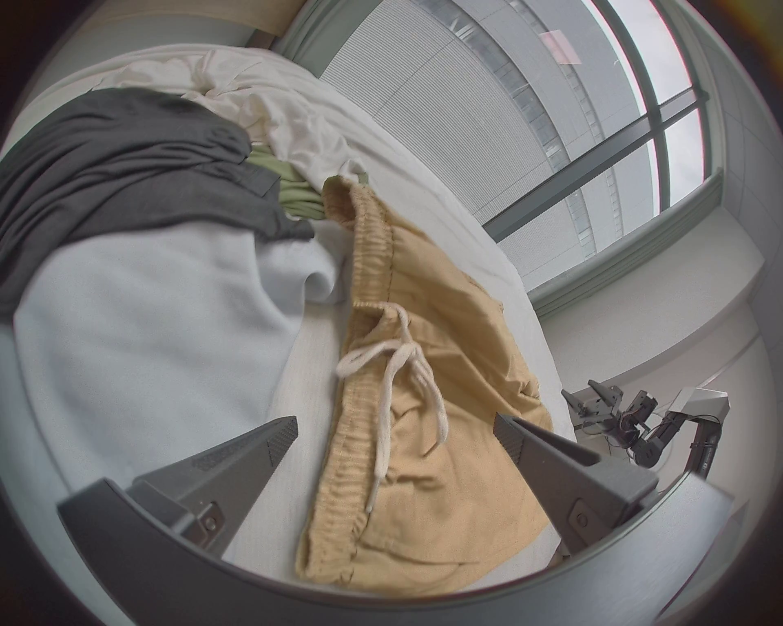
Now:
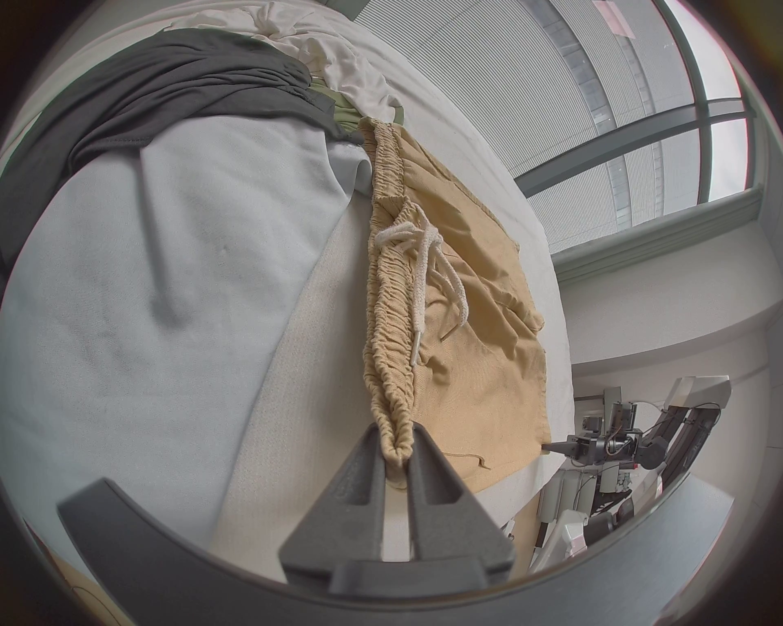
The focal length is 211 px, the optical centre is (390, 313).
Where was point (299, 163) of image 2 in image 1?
[215, 294]
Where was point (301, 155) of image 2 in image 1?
[216, 281]
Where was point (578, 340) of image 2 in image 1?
[566, 373]
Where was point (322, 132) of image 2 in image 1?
[249, 235]
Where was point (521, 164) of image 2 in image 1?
[487, 211]
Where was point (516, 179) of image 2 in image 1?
[485, 227]
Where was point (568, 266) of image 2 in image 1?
[544, 301]
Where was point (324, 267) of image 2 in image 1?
hidden
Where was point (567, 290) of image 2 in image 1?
[547, 325]
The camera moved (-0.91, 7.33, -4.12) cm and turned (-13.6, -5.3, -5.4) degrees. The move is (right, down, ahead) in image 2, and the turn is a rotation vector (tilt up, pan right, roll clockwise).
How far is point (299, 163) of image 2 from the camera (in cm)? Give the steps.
Match in image 1: (215, 294)
Lens distortion: too large to triangulate
Estimated depth ~ 12.7 cm
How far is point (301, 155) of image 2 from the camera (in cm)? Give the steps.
Match in image 1: (216, 281)
Lens distortion: too large to triangulate
Estimated depth ~ 12.7 cm
